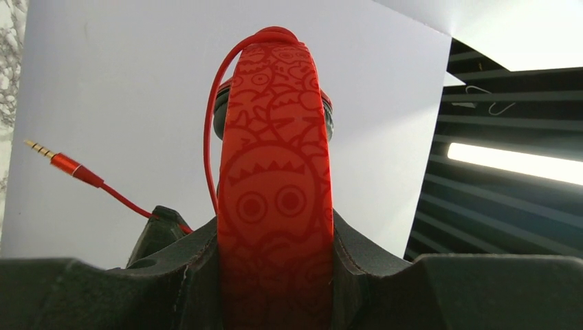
The point at [331, 59] lies at roughly 0.722 metres from the camera.
By my estimate, the point at [454, 201] is 2.053 metres from the camera.
By my estimate, the point at [235, 243] is 0.096 metres from the camera.
The point at [95, 68] lies at roughly 0.569 metres from the camera.
